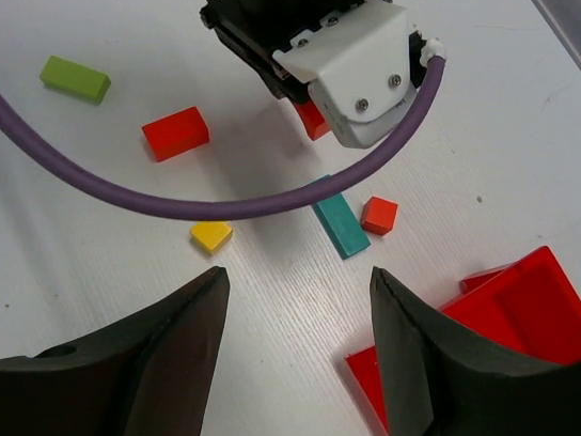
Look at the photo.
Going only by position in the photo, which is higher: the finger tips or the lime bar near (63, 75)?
The lime bar near (63, 75) is higher in the photo.
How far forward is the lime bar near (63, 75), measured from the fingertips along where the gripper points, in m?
About 0.251 meters along the axis.
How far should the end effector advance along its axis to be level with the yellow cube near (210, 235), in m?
Around 0.129 meters to go.
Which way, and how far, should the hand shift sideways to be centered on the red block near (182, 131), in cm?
Approximately 11.0 centimeters left.
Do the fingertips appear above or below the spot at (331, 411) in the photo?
The fingertips appear above the spot at (331, 411) in the photo.
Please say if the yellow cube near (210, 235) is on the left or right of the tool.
The answer is left.
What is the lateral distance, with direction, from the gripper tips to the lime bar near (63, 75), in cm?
Around 21.6 centimeters left.
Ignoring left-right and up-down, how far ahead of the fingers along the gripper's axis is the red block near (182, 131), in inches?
8.2 inches or so.
